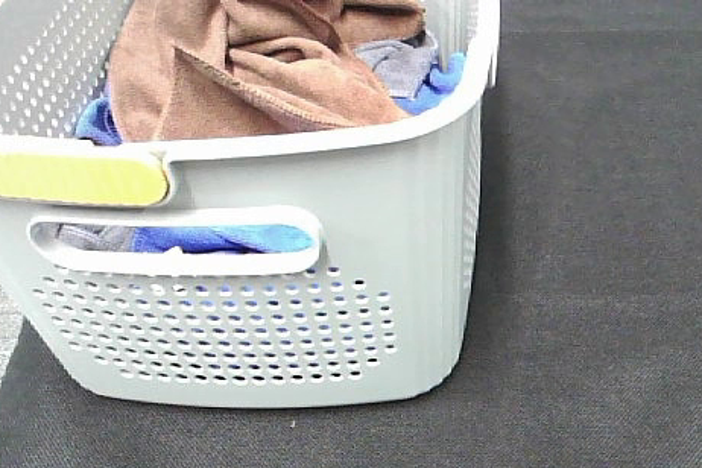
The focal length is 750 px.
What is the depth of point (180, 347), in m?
0.370
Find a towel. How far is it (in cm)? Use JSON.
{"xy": [252, 69], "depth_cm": 48.2}
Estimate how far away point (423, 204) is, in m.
0.307
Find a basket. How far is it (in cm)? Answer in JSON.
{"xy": [269, 289], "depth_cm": 33.6}
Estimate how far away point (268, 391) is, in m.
0.398
